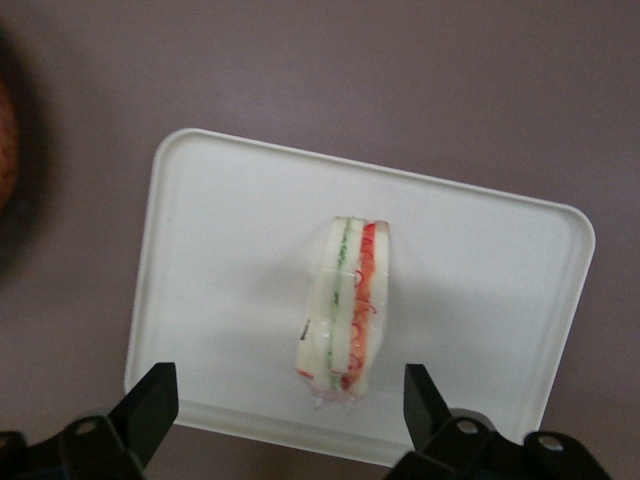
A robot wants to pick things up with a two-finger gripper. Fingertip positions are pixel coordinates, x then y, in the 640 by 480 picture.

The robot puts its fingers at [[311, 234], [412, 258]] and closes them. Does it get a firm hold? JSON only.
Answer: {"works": false, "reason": "off_balance"}

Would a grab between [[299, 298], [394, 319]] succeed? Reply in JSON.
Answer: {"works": true}

